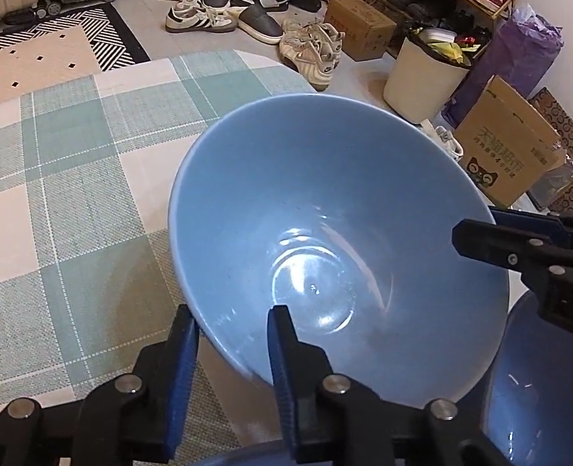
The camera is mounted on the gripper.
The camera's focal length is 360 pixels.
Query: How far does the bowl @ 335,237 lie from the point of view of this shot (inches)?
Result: 10.3 inches
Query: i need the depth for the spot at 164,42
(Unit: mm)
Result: 1350 millimeters
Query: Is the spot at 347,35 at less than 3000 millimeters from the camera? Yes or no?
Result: Yes
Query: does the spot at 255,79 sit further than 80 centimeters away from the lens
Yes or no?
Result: No
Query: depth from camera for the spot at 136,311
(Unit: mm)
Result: 230 millimeters
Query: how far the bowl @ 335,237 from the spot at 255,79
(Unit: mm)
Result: 241 millimeters
